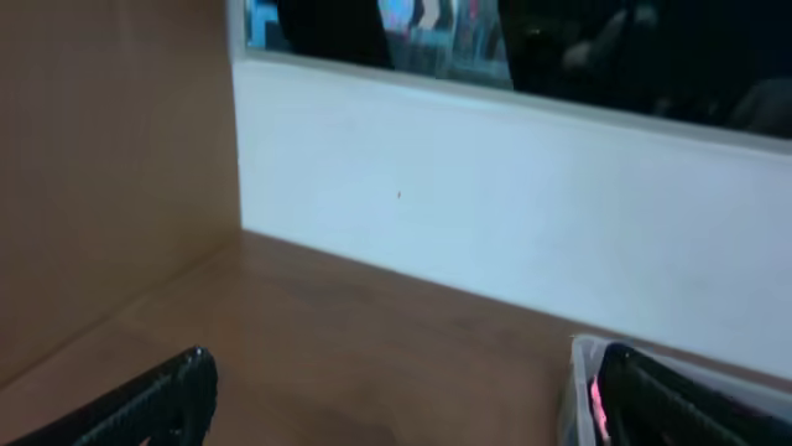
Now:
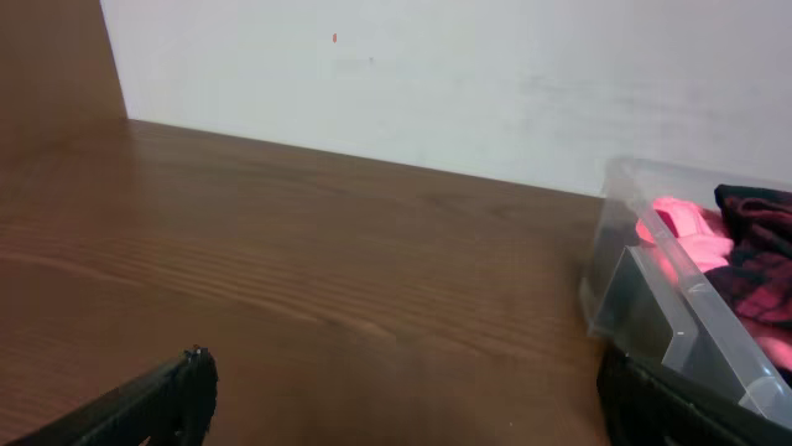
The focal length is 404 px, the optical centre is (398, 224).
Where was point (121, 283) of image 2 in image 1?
[255, 386]
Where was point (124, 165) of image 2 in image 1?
[243, 279]
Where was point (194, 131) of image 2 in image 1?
[287, 244]
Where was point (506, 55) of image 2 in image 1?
[523, 217]
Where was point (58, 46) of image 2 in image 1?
[208, 192]
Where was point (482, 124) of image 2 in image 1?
[503, 261]
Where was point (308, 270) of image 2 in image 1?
[370, 385]
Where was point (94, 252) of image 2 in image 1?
[235, 359]
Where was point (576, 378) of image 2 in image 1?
out of view
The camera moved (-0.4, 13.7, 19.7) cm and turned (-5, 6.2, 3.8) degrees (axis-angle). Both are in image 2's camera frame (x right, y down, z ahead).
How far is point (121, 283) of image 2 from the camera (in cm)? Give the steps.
Same point in image 1: (255, 386)
Lens distortion: small
Corrected for the turn = (255, 386) rotated by (5, -6.2, -3.8) degrees = (220, 363)
Shift in x = 220 - 121 = 99 px
Pixels from centre = 220 - 398 = -178 px
Depth = (focal length × move right - pixels from centre × move ahead) / shift = (404 × (-0.4) - (-178) × 19.7) / 99 = (-161.6 - (-3506.6)) / 99 = 3345 / 99 = 33.8 cm
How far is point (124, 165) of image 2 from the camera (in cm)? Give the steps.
Same point in image 1: (243, 279)
Lens distortion: small
Corrected for the turn = (243, 279) rotated by (5, -6.2, -3.8) degrees = (195, 257)
Shift in y = 257 - 165 = 92 px
Pixels from centre = 257 - 224 = 33 px
Depth = (focal length × move down - pixels from centre × move ahead) / shift = (404 × 13.7 - 33 × 19.7) / 92 = (5534.8 - 650.1) / 92 = 4884.7 / 92 = 53.1 cm
